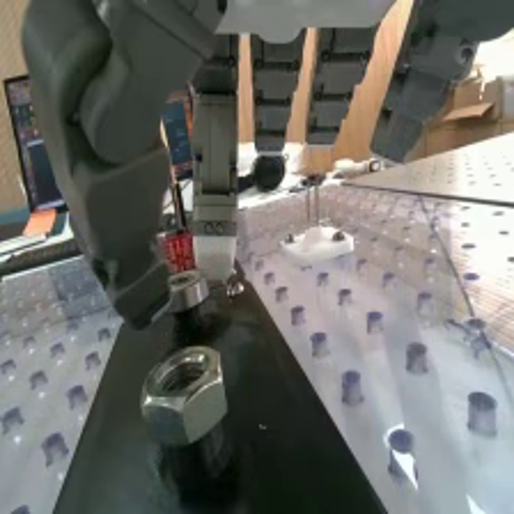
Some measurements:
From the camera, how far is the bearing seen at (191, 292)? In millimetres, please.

134 mm

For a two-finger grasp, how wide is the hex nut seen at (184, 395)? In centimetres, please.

2 cm

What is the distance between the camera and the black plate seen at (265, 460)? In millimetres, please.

73 mm

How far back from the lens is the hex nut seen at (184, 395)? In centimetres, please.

7 cm

